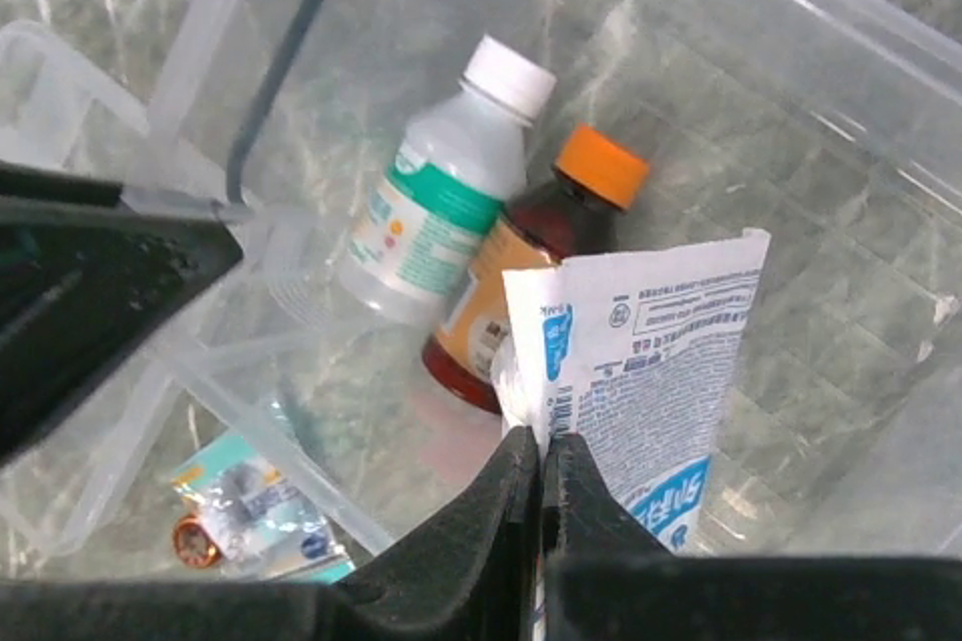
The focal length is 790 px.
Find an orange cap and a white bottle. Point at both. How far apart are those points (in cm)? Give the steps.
Orange cap: pixel (597, 163), depth ≈ 25.1 cm
White bottle: pixel (432, 209), depth ≈ 26.5 cm
Gap in the image plane ≈ 5.6 cm
Depth gap = 26.5 - 25.1 = 1.4 cm
Total distance = sqrt(gap in the image plane^2 + depth gap^2) = sqrt(5.6^2 + 1.4^2) = 5.8 cm
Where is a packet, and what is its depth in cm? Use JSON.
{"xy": [250, 525], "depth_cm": 34.4}
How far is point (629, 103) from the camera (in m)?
0.28
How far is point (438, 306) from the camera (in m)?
0.28
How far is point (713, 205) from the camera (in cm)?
27.8
